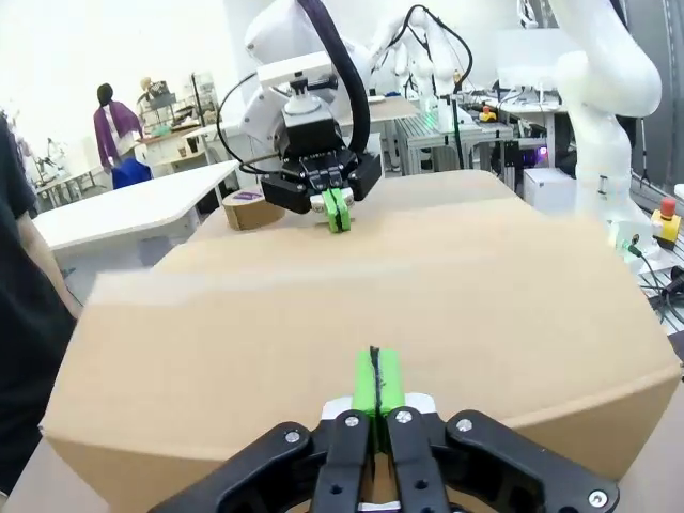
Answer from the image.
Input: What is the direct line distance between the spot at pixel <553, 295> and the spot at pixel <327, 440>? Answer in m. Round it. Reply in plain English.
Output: Close to 0.16 m.
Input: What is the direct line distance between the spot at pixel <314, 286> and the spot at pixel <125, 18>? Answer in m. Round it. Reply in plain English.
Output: Close to 5.56 m.
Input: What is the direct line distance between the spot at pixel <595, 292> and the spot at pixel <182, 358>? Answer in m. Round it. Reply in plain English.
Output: Close to 0.24 m.
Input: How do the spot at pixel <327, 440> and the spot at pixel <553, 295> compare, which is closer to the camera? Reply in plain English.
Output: The spot at pixel <327, 440> is closer.
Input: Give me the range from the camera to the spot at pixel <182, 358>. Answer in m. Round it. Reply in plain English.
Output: I'd say 0.21 m.
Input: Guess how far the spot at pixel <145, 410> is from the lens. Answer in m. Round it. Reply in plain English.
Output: It's 0.17 m away.
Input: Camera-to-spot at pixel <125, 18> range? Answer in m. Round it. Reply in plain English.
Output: I'd say 3.83 m.
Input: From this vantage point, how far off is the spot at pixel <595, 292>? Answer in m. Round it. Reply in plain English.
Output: Estimated at 0.19 m.
